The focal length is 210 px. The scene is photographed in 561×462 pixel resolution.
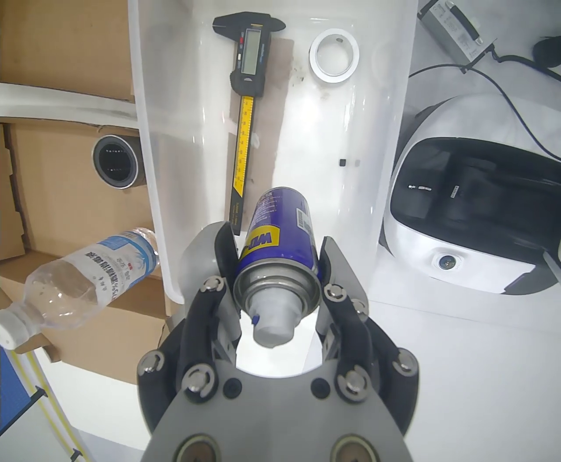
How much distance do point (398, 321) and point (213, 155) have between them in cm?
122.7

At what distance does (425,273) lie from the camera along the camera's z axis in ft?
2.303

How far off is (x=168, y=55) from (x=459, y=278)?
2.927ft

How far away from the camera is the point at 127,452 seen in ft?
7.182

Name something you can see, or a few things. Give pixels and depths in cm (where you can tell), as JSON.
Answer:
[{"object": "black cylinder", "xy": [117, 162], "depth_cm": 20.8}, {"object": "blue spray can", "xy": [281, 227], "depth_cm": 12.2}, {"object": "clear plastic bin", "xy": [148, 153]}, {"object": "digital caliper", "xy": [246, 109], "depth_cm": 22.4}, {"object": "water bottle", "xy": [87, 280]}, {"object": "white ring", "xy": [335, 55]}]

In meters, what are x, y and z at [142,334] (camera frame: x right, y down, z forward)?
(-0.195, 0.138, 0.295)

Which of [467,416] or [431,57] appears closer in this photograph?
[431,57]

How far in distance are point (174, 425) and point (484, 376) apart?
1.910m

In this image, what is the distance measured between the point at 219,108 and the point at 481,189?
0.822m

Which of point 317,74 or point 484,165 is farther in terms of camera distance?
point 484,165

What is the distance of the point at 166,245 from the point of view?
21.3 cm

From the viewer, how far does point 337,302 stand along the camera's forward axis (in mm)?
89

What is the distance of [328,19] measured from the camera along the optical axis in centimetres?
19.7

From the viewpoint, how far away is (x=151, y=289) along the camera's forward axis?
300 millimetres

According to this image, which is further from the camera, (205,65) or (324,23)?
(205,65)

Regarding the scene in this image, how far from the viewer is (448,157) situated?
0.640 m

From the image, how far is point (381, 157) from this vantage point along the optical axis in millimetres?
162

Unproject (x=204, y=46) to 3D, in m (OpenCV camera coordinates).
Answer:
(-0.078, -0.209, 0.214)
